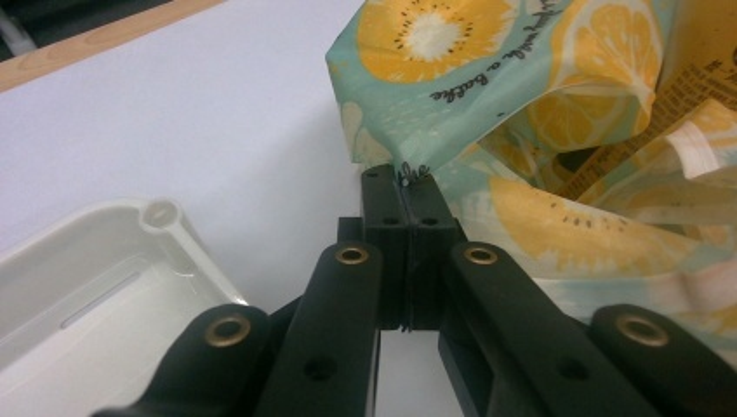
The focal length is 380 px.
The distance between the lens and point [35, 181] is 7.8 inches.
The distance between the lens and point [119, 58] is 10.1 inches.
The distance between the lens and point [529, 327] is 2.3 inches.
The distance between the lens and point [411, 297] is 3.5 inches.
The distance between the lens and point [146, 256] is 6.8 inches.
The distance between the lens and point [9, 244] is 7.0 inches.
